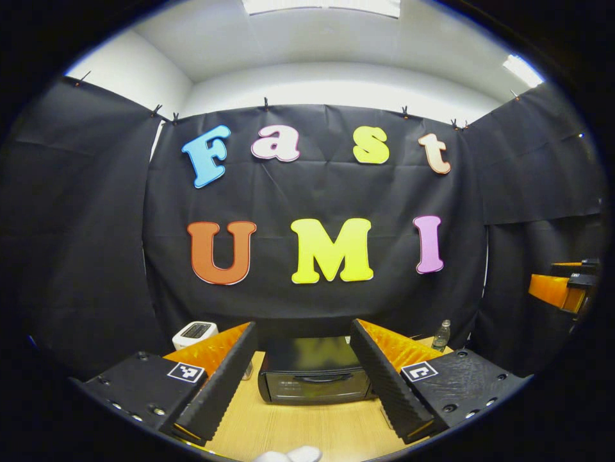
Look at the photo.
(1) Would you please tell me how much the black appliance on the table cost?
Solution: I can't tell from the photo.
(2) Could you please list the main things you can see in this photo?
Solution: I can see colourful letters on a black curtain, two gripper fingers, a dark oven-like appliance, a white item, a bottle and a wooden table.
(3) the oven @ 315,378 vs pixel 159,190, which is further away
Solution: Of the pair the oven @ 315,378 and pixel 159,190, the one farther out is pixel 159,190.
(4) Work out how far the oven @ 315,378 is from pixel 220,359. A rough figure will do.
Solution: The direct distance between the oven @ 315,378 and pixel 220,359 works out to 37 centimetres.
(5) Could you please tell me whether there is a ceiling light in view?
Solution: Yes, there is.
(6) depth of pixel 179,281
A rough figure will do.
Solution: Relative to the camera, pixel 179,281 sits at a depth of 71 centimetres.
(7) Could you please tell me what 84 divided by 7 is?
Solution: It is 12.
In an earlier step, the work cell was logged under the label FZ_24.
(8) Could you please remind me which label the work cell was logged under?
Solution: It was FZ_24.
